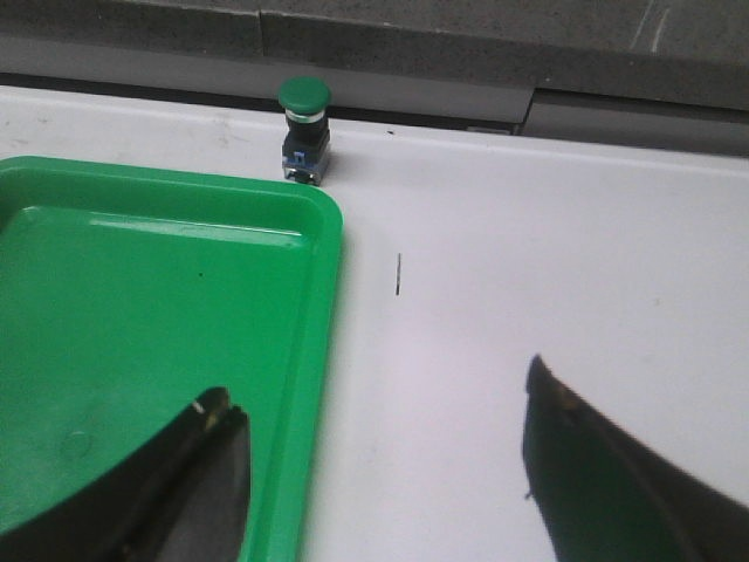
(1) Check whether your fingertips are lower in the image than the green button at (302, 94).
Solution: yes
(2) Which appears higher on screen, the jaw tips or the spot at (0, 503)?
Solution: the jaw tips
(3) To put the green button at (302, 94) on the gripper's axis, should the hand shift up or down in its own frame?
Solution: up
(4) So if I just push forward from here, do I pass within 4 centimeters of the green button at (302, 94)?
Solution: no
